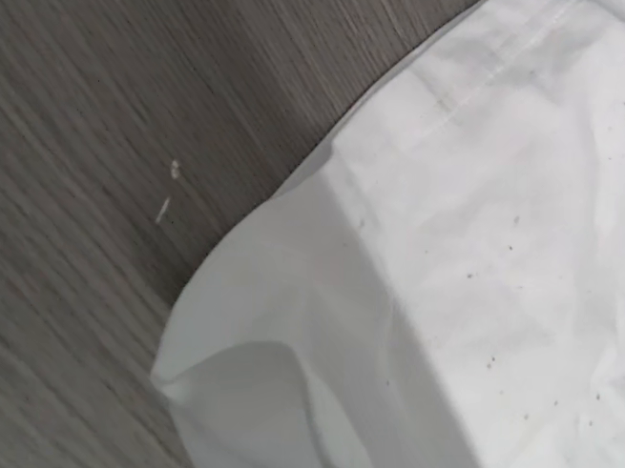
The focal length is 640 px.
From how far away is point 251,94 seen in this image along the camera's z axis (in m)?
0.195

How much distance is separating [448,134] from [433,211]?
0.026 meters

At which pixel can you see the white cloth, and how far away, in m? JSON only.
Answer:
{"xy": [599, 310], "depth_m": 0.270}

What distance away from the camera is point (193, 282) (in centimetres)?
19.1

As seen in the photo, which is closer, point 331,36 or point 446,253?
point 331,36

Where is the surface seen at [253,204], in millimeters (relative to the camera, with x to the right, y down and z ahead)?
(-17, -9, 199)

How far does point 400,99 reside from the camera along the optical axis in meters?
0.217

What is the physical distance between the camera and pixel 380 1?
214 mm

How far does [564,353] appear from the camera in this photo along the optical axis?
262mm

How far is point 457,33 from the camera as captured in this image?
0.750 feet

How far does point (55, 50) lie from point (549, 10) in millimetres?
181

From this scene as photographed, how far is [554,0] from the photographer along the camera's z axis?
24.3cm

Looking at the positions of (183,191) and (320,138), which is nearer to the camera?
(183,191)

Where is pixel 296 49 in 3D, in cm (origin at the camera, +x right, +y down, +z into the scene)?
(-0.4, -5.5, 20.0)

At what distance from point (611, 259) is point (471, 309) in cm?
8.3

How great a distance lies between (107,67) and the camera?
0.174 meters

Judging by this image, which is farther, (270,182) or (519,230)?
(519,230)

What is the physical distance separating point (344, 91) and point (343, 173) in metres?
0.026
